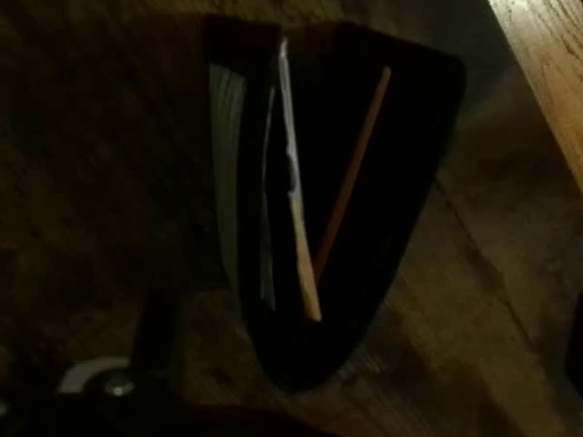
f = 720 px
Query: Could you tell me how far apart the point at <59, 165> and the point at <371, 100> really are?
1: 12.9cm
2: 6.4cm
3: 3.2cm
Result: 1
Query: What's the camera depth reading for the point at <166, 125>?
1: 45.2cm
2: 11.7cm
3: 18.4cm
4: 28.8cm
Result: 4
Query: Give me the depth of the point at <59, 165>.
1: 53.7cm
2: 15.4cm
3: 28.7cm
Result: 3
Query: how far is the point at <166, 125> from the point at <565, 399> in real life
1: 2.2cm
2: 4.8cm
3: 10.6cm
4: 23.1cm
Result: 4
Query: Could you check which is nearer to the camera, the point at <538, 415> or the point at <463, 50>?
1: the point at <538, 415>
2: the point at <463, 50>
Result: 2
